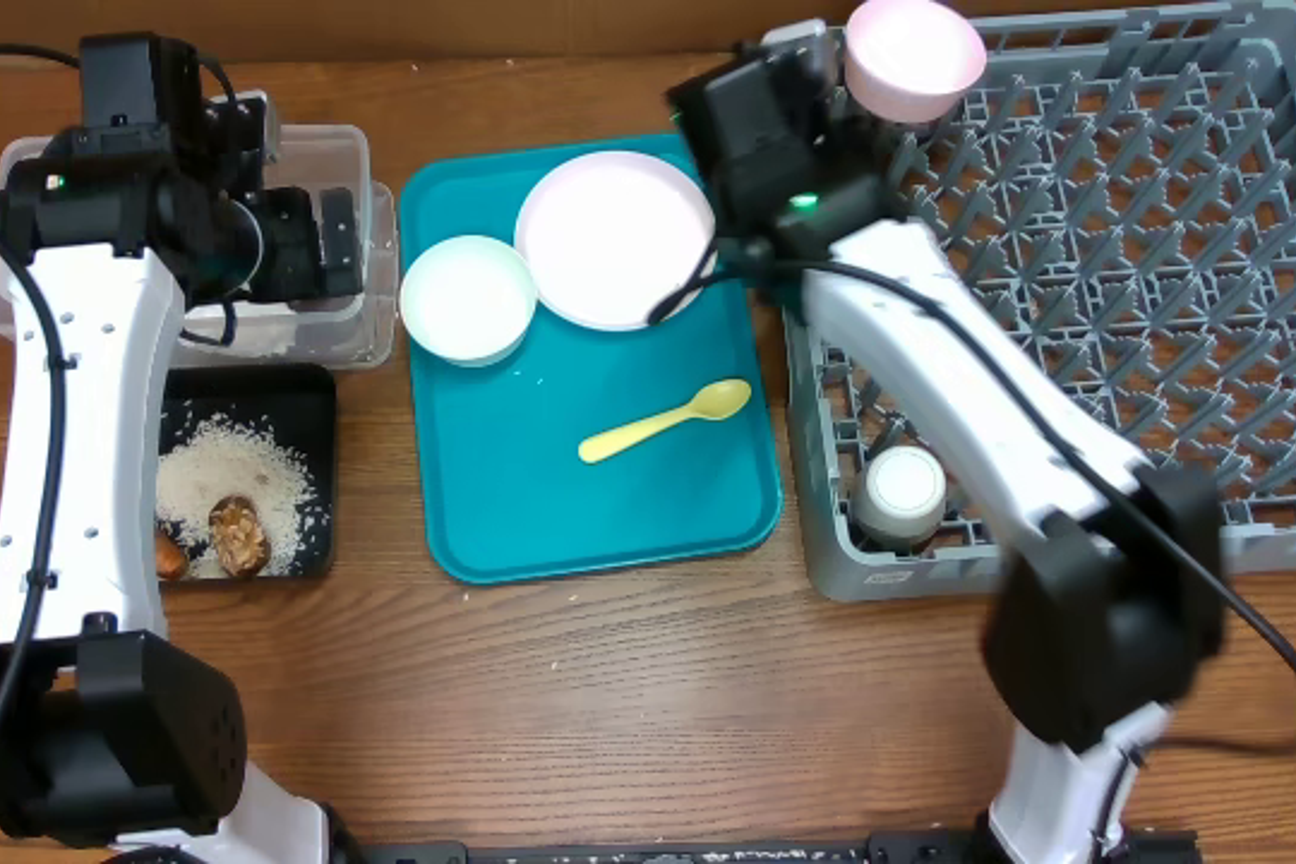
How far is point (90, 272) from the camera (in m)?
0.481
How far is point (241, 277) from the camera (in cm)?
64.8
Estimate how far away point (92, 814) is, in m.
0.457
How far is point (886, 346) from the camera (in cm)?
53.5
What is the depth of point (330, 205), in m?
0.699
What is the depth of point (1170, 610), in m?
0.491
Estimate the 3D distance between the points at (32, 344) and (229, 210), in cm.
18.4
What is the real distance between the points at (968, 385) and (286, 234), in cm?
41.4
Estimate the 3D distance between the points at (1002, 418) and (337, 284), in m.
0.412
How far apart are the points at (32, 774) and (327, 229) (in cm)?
37.3
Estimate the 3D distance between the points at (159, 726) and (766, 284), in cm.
35.9
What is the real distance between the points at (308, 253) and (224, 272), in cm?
6.3
